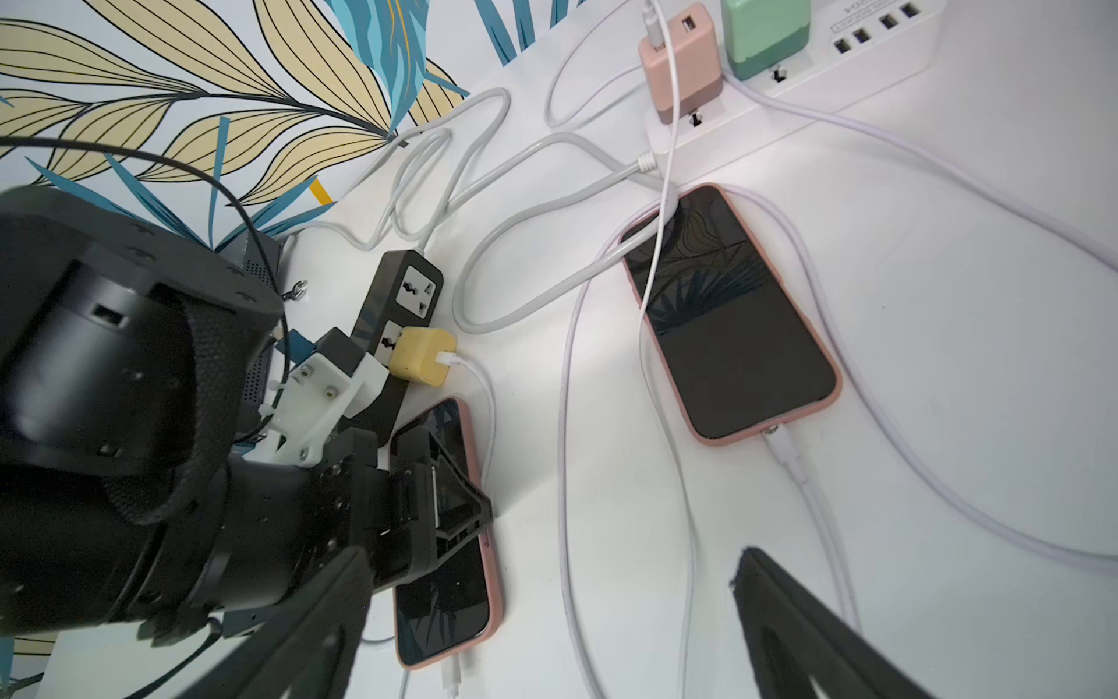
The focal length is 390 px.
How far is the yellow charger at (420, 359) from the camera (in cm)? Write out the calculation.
Actual size ≈ 4.2 cm
Opposite edges: (413, 381), (431, 328)
Size in the image = √((431 - 413)² + (381 - 328)²) = 56 px
Distance = focal length · actual size / size in the image = 390 · 4.2 / 56 = 29.2 cm
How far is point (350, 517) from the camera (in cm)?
16.7
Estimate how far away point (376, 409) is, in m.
0.320
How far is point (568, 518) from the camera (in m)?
0.232
